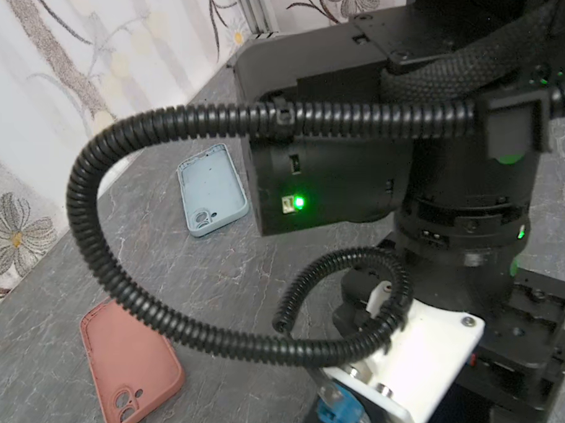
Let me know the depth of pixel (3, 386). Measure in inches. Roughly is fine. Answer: Close to 16 in.
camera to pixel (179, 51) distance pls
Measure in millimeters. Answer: The depth is 752 mm.
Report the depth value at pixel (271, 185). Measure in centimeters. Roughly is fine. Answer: The camera is 15 cm from pixel (271, 185).
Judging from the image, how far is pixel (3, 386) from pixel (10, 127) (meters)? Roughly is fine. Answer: That's roughly 0.32 m.
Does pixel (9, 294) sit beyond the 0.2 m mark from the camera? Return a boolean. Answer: True
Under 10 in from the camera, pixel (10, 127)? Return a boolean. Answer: False
